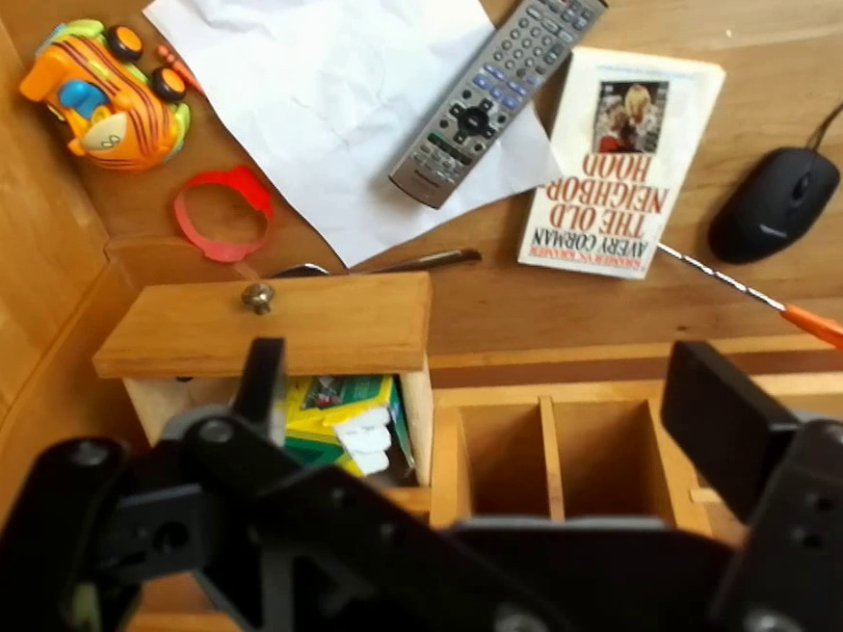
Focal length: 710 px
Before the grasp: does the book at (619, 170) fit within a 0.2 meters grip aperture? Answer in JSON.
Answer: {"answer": true}
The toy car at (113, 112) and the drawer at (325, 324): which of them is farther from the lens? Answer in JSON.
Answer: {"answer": "toy car"}
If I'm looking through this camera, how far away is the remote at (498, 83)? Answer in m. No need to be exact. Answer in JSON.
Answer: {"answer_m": 0.51}
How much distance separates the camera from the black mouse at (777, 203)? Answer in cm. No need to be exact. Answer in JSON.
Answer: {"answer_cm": 53}
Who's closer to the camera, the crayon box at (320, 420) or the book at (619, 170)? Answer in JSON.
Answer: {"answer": "crayon box"}
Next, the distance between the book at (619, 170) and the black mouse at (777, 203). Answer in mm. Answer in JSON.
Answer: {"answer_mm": 119}
